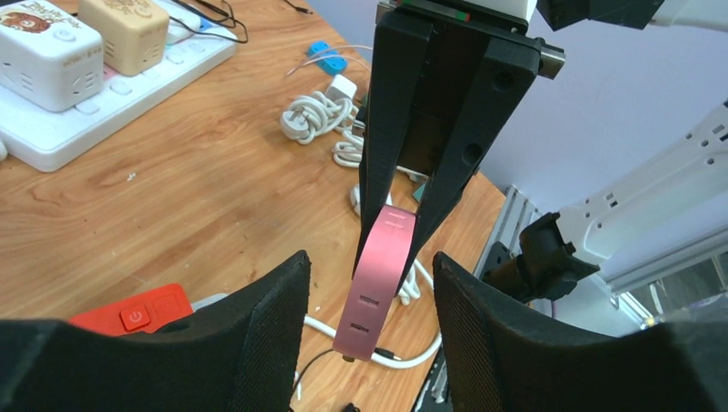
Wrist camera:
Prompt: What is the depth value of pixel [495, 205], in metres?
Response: Approx. 0.698 metres

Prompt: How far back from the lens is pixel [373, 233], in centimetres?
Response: Approx. 14.3 centimetres

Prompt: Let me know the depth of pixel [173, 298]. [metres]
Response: Approx. 0.223 metres

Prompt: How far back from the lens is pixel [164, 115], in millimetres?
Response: Approx. 408 millimetres

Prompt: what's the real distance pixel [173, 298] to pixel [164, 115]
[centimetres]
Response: Approx. 26.6 centimetres

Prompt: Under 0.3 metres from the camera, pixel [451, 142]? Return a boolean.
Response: True

